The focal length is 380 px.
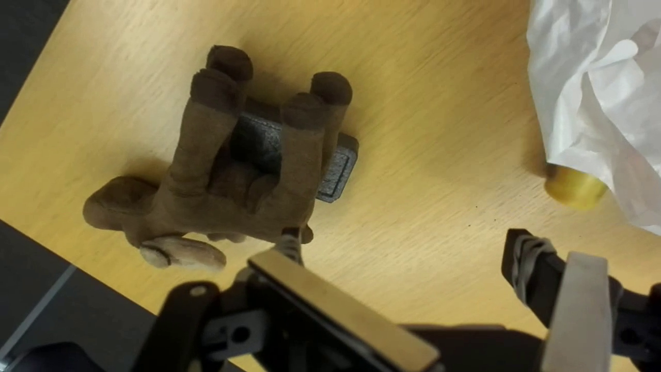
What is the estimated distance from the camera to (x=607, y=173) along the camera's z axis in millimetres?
208

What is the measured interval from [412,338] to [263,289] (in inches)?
1.86

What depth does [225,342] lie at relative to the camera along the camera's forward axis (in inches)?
4.28

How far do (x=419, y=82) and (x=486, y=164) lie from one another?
0.092m

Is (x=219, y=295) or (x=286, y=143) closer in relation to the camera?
(x=219, y=295)

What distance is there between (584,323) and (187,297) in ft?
0.318

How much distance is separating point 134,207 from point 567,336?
294mm

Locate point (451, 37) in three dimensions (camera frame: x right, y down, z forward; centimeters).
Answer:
(8.3, -10.6, 26.6)

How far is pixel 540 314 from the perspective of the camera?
5.36 inches

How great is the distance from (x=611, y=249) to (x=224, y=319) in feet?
1.255

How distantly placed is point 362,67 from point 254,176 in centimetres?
11.2

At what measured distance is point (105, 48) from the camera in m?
0.284

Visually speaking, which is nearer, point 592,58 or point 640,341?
point 640,341

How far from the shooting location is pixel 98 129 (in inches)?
12.47

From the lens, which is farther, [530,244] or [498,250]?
[498,250]

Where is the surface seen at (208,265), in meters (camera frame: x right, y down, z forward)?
(-0.099, 0.062, 0.305)

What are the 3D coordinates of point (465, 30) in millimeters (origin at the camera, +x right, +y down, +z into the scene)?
(92, -109, 263)

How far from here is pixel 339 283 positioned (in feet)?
1.277

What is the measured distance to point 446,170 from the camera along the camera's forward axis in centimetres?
31.8

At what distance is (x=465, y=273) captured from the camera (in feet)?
1.230

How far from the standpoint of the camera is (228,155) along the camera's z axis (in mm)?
272

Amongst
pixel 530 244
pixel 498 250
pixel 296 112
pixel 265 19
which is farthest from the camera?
pixel 498 250

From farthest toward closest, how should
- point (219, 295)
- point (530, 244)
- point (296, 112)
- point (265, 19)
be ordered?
point (265, 19) > point (296, 112) > point (530, 244) > point (219, 295)
